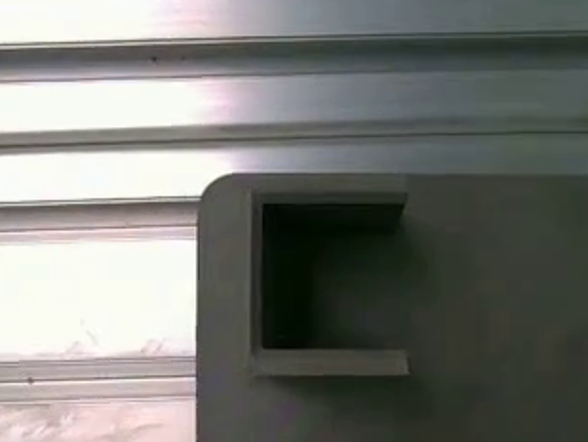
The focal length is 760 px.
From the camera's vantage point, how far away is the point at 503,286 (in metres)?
0.18

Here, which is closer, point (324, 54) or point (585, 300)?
point (585, 300)

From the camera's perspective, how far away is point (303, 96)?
197mm

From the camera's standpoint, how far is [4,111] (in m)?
0.20

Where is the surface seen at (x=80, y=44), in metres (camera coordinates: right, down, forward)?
(-0.053, -0.044, 0.202)

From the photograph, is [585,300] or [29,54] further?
[29,54]

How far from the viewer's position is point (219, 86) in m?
0.20

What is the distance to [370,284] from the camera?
0.598 feet

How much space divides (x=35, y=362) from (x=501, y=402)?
0.381 feet

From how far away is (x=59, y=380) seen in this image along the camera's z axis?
190mm

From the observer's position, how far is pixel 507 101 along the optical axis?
7.63 inches

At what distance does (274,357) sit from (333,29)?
94 millimetres

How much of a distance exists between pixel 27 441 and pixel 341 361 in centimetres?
9.2

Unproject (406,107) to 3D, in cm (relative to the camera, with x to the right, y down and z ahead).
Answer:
(2.9, -2.8, 19.5)

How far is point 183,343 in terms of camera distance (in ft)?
0.62

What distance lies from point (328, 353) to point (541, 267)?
0.07 meters

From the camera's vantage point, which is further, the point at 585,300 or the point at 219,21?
the point at 219,21

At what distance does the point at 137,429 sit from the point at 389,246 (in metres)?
0.08

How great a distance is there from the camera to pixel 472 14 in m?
0.20

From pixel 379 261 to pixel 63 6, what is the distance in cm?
10.3

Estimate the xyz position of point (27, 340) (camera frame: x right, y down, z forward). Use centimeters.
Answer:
(-6.6, 3.0, 19.1)
